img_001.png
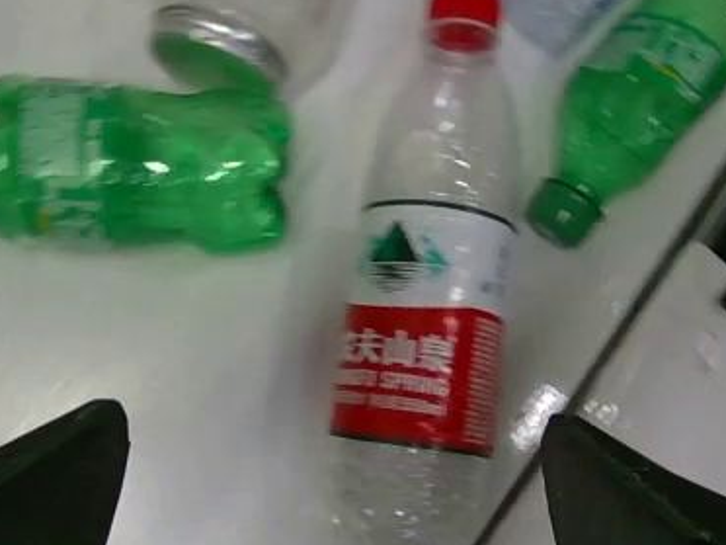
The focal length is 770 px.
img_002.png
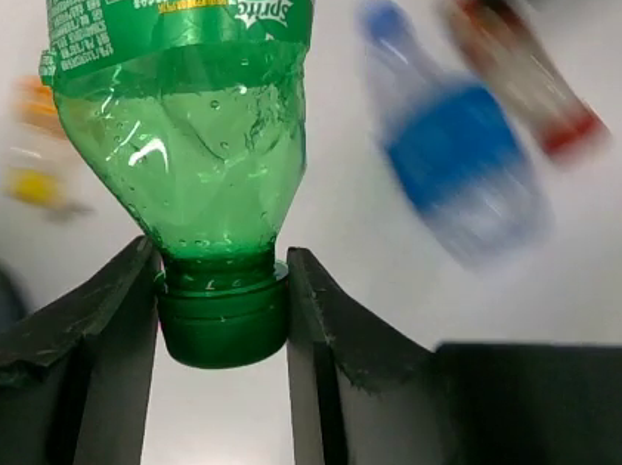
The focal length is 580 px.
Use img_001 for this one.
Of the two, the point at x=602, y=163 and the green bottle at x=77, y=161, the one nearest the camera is the green bottle at x=77, y=161.
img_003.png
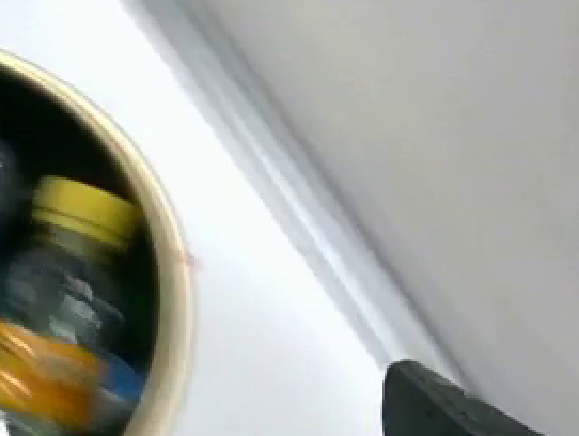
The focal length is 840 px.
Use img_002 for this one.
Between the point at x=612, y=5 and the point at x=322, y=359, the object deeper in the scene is the point at x=612, y=5.
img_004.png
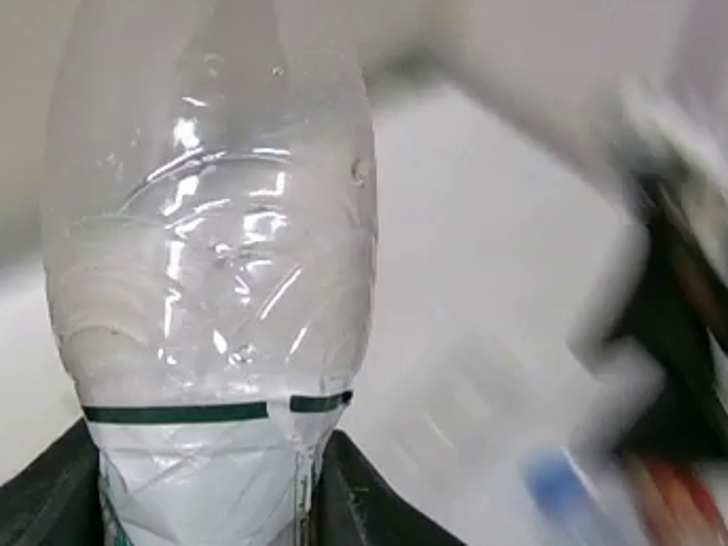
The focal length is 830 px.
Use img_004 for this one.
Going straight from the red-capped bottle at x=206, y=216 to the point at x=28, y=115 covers 60.1 centimetres.
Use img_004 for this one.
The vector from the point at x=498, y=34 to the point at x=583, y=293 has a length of 29.5 centimetres.
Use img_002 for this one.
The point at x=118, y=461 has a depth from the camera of 9.8 centimetres.
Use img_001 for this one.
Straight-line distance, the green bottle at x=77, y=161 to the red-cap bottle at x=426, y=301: 12.9 centimetres.
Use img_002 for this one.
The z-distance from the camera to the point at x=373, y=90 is 46.0 centimetres.
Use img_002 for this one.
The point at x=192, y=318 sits 11.5 centimetres from the camera.
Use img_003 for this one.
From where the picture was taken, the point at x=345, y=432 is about 57.2 centimetres away.
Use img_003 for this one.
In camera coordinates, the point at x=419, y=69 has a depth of 55.8 centimetres.
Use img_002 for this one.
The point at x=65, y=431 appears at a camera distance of 6.9 centimetres.
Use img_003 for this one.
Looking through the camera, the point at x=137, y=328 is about 31.4 centimetres away.
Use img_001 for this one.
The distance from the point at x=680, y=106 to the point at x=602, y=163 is 3.9 centimetres.
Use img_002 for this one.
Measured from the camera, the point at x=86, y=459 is 7.8 centimetres away.
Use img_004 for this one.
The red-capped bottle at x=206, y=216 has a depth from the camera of 12.4 centimetres.
